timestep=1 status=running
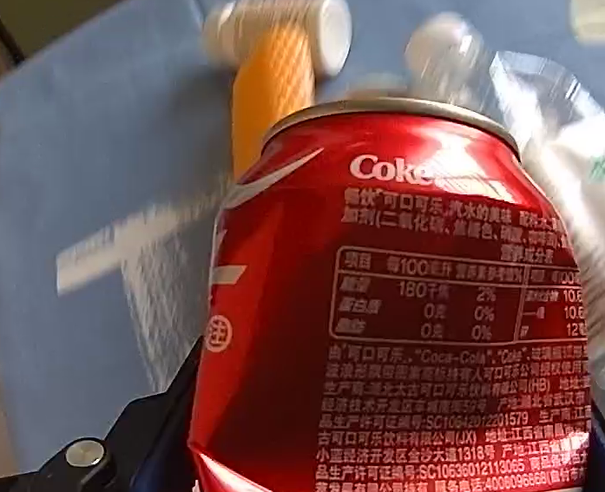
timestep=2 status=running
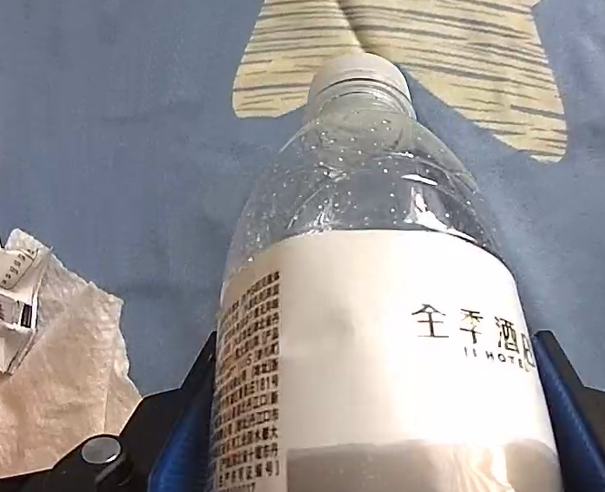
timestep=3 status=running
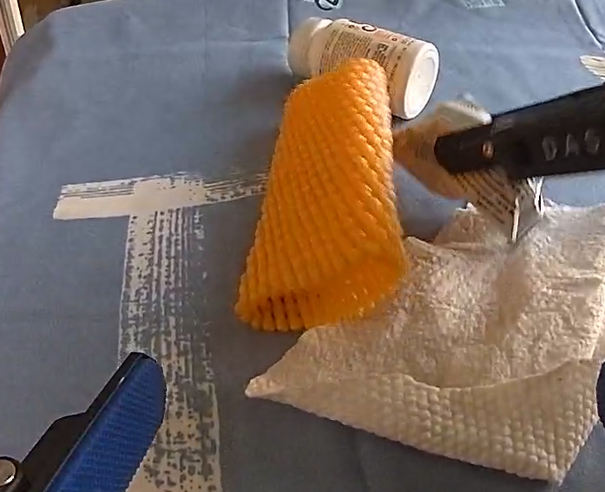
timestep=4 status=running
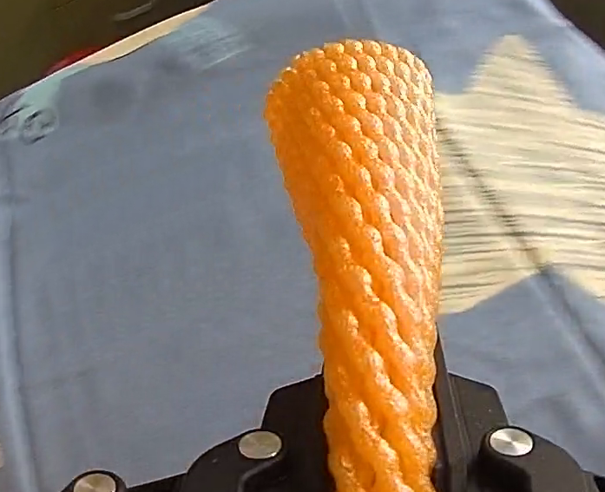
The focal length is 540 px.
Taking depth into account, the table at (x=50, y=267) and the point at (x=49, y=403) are 8.0 cm apart.
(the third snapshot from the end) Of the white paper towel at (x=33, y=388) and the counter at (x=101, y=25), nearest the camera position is the white paper towel.
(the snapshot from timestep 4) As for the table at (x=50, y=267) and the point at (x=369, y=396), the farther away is the table at (x=50, y=267).
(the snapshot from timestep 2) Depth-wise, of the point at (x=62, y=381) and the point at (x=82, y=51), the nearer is the point at (x=62, y=381).
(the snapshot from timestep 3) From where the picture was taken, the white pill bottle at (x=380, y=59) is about 28.3 cm away.
